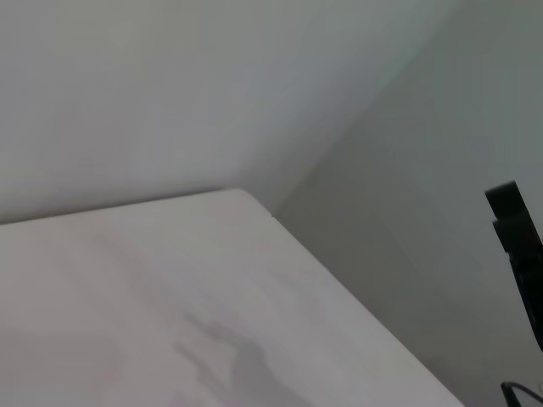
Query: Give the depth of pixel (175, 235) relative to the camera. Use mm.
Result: 556 mm or so.
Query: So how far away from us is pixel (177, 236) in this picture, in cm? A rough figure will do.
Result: That's 56 cm.
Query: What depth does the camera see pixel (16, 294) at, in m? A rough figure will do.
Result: About 0.37 m.
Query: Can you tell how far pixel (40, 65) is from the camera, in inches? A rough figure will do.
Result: Estimated at 13 in.
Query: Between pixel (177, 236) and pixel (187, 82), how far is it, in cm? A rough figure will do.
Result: I get 17 cm.
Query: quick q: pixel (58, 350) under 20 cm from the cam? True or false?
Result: false
